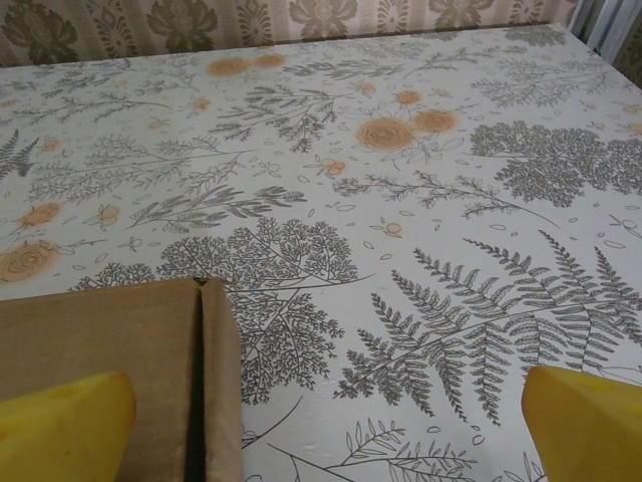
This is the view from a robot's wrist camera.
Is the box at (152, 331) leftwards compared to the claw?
yes

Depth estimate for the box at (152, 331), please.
12.8 cm

